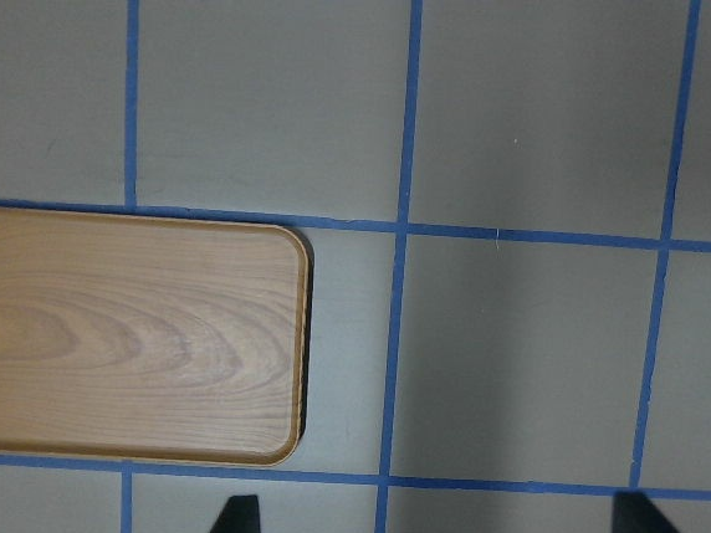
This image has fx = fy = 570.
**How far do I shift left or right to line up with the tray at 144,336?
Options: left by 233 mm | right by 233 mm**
left by 233 mm

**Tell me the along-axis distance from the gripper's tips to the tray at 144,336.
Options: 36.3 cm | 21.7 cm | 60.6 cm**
36.3 cm

